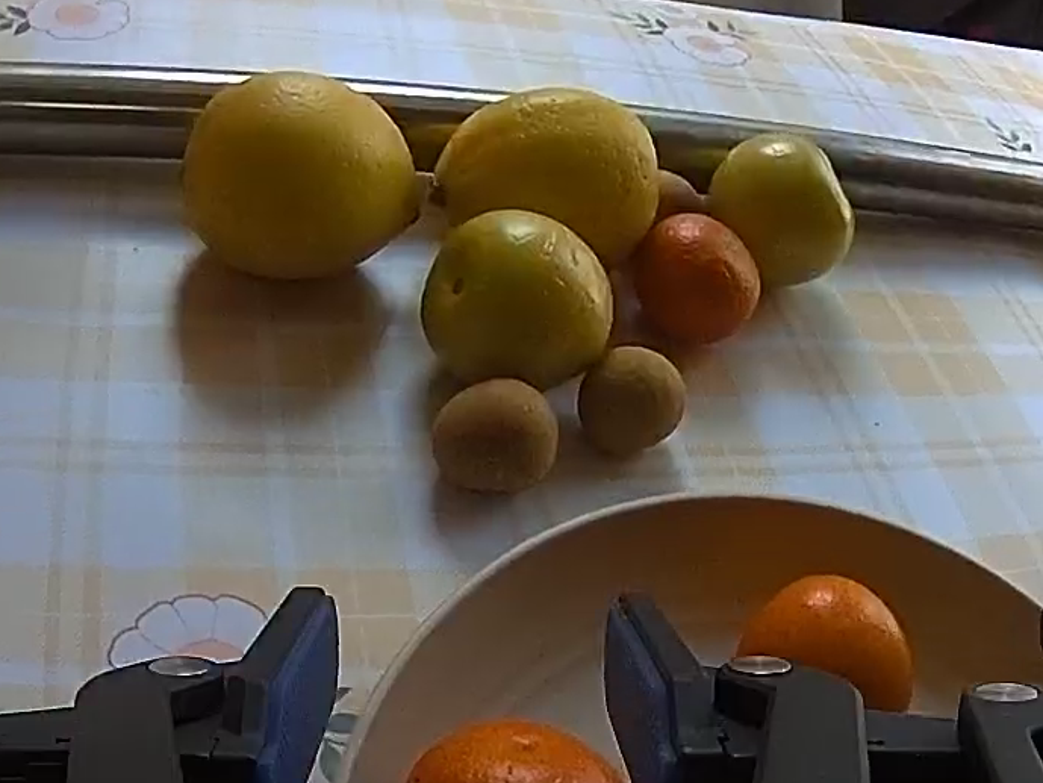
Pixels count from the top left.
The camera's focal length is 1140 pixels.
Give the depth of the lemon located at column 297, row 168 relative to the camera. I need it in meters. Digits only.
0.275

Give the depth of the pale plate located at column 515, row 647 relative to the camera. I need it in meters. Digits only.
0.218

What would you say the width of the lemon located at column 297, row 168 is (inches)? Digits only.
2.4

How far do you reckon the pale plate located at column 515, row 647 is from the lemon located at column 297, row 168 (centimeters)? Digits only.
12.8

